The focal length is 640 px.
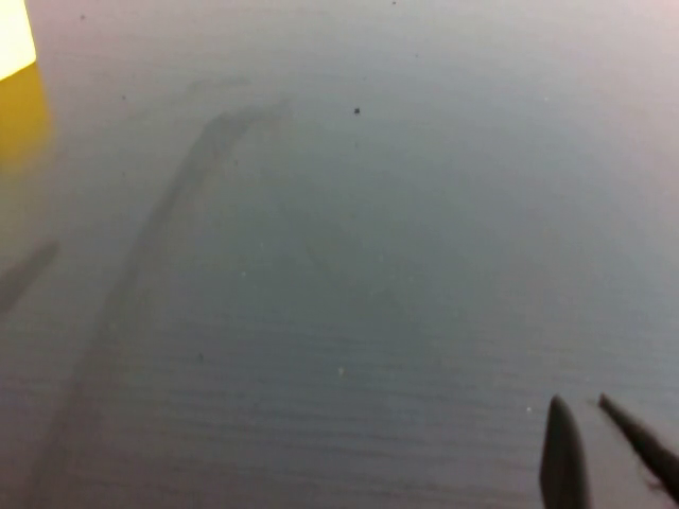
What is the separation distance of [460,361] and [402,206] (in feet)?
0.194

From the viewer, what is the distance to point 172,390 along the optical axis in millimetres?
139

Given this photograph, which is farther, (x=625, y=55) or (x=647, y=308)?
(x=625, y=55)

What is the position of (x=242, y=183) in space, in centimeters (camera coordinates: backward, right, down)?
(-19.6, -2.7, -2.4)

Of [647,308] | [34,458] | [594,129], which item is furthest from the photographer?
[594,129]

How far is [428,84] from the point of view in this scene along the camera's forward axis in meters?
0.253

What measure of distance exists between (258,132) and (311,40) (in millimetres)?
78

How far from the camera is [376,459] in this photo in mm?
131

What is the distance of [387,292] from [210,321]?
0.151 ft

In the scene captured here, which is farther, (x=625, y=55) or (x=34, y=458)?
(x=625, y=55)

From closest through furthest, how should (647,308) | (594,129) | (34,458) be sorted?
(34,458) → (647,308) → (594,129)

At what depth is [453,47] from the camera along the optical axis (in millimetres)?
280

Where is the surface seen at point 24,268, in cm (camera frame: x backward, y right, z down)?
(-16.0, -7.6, 0.2)

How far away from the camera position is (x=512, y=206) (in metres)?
0.199

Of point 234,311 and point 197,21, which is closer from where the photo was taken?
point 234,311

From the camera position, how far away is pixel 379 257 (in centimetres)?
17.6

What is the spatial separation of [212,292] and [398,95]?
0.400 ft

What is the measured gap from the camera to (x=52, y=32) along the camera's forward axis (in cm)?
25.3

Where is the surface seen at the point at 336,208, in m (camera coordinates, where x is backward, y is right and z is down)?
(-0.191, 0.002, -0.016)

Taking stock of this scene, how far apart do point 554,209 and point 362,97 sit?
0.085 meters

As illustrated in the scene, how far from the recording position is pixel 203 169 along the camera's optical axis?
0.655 ft

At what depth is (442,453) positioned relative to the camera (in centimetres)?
13.4

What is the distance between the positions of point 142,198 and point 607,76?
0.652 feet
